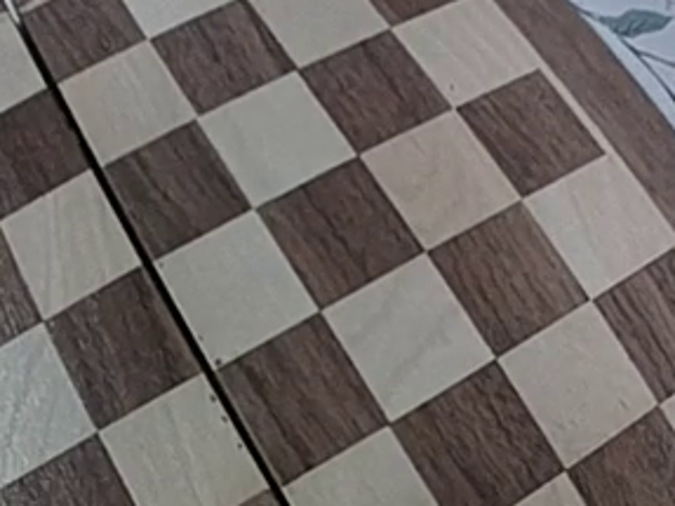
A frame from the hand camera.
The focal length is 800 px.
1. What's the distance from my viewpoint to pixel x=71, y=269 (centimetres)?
18.6 cm
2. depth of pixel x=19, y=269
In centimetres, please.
18.6 cm
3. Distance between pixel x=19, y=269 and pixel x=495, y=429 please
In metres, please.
0.120 m
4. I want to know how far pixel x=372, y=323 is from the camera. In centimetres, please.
18.5 cm
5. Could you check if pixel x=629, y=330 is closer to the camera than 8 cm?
No
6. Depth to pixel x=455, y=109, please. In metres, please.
0.209 m
